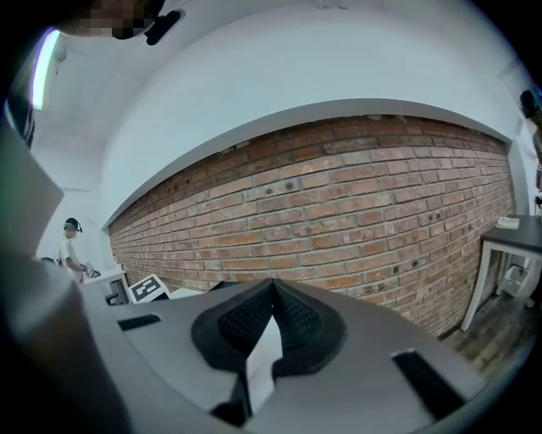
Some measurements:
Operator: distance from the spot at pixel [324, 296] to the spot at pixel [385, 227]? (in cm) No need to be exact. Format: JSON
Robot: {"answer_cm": 52}
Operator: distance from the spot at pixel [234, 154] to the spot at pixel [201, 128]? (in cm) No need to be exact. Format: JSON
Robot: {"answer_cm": 19}
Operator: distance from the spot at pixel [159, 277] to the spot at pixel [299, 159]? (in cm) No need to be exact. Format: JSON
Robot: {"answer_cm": 124}
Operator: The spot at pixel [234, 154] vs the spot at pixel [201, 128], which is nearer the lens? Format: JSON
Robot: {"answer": "spot at pixel [201, 128]"}
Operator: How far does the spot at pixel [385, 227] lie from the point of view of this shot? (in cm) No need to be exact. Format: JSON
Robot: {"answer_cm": 40}
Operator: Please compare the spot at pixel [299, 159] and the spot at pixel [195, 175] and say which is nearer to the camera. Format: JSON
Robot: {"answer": "spot at pixel [299, 159]"}
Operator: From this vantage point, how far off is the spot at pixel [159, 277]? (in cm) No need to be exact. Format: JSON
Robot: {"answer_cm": 75}
